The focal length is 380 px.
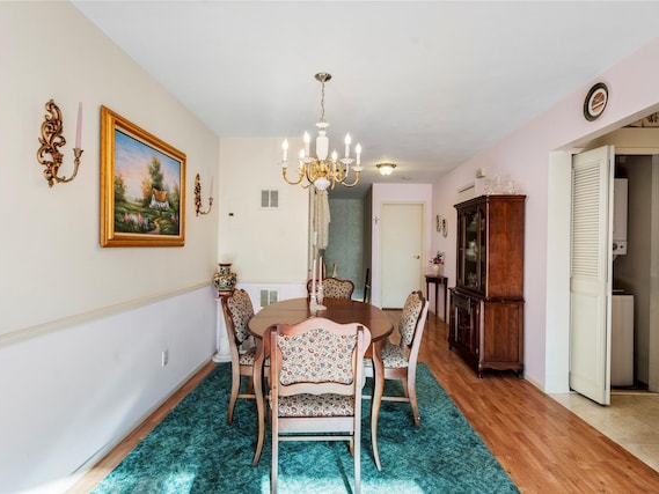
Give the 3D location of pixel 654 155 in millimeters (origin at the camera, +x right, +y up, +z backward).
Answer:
(2857, 803, -3331)

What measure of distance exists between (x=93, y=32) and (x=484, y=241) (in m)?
3.52

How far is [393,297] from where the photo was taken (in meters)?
7.28

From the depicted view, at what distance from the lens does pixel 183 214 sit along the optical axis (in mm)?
3223

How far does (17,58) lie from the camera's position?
1580 millimetres

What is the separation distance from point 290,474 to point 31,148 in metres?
2.03

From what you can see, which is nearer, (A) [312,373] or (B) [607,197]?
(A) [312,373]

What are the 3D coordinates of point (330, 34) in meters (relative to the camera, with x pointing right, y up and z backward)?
(0.01, 1.21, -2.13)

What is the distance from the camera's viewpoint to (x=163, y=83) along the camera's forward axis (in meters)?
2.83

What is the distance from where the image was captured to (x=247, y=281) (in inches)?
168

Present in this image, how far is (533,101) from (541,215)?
100cm

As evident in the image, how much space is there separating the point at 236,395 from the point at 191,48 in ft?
7.40

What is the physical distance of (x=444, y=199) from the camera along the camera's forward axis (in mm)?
6373

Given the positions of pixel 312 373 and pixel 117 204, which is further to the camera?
pixel 117 204

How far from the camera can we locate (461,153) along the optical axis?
4879 millimetres

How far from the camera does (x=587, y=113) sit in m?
2.77

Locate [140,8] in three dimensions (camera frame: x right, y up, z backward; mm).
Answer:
(-972, 1228, -1923)

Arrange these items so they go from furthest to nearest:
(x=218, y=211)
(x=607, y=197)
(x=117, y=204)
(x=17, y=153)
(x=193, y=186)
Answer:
(x=218, y=211) → (x=193, y=186) → (x=607, y=197) → (x=117, y=204) → (x=17, y=153)

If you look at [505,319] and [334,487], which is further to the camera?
[505,319]

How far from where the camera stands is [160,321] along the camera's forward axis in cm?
285

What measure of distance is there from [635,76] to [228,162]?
3.60 meters

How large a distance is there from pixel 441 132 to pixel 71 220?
3420 millimetres

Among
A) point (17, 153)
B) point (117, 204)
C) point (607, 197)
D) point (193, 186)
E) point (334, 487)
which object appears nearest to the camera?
point (17, 153)
